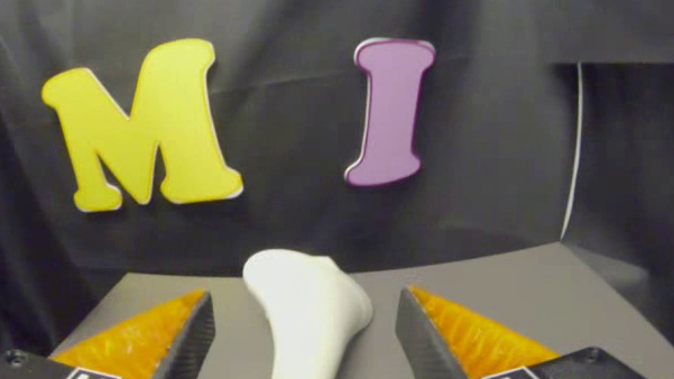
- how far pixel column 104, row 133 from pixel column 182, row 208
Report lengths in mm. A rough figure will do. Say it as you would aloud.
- Two hundred thirty-three millimetres.
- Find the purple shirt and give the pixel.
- No purple shirt in this image.
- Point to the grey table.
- column 537, row 295
